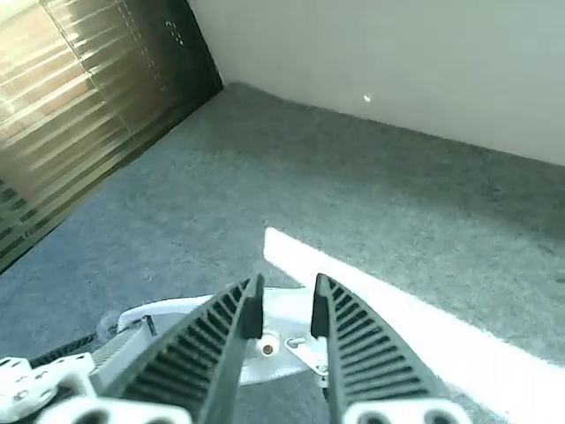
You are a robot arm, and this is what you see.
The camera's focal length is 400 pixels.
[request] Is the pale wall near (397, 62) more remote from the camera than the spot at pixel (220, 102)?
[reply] No
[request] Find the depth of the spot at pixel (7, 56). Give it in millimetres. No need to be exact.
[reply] 518
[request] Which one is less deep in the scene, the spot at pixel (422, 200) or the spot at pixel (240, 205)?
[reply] spot at pixel (422, 200)
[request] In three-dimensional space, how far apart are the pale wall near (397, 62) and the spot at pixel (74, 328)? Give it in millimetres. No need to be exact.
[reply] 485
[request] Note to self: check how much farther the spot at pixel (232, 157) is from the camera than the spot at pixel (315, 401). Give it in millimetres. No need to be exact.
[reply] 249
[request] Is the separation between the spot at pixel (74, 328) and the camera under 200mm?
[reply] No
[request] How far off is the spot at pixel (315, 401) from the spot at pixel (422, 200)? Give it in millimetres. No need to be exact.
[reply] 243
